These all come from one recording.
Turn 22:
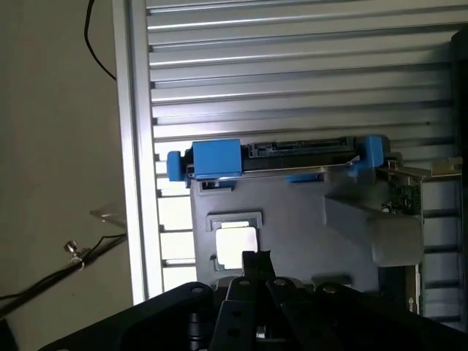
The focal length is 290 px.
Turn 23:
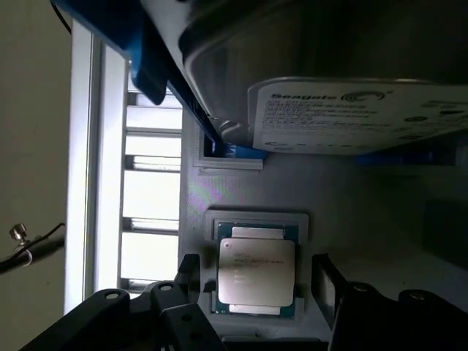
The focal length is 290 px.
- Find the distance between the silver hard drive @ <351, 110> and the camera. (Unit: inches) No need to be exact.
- 3 in
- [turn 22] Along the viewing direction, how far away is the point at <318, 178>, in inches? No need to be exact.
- 11 in
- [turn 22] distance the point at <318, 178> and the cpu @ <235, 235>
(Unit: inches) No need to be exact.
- 4 in
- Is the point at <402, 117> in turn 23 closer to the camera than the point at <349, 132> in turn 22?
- Yes
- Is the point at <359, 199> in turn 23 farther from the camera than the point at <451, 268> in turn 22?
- No
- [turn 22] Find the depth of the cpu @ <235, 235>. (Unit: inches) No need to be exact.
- 12 in
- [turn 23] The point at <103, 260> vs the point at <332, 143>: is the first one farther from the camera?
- Yes
